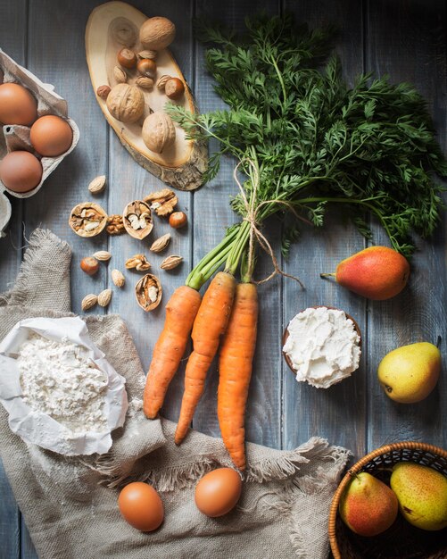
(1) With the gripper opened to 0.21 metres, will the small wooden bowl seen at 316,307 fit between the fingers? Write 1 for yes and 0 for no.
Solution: 1
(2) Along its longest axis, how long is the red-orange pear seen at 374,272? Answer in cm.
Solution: 10.0 centimetres
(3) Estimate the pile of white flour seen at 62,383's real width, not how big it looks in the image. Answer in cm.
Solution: 8.4 centimetres
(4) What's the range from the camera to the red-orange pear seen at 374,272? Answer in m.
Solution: 0.902 metres
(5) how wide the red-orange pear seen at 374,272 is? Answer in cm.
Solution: 6.1 centimetres
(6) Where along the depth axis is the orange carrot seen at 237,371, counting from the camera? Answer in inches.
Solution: 36.2 inches
